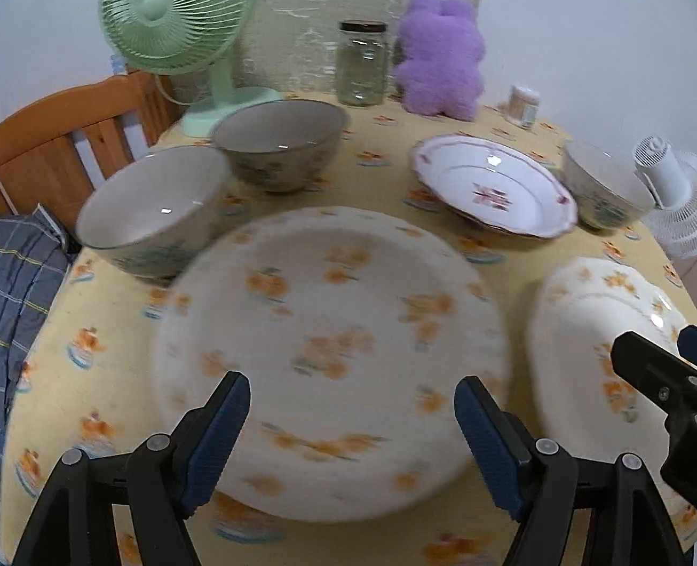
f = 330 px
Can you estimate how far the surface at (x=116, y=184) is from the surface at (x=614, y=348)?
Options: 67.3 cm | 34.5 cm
34.5 cm

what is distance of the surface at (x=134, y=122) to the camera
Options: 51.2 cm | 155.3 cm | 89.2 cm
51.2 cm

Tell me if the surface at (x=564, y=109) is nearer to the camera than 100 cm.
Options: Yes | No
Yes

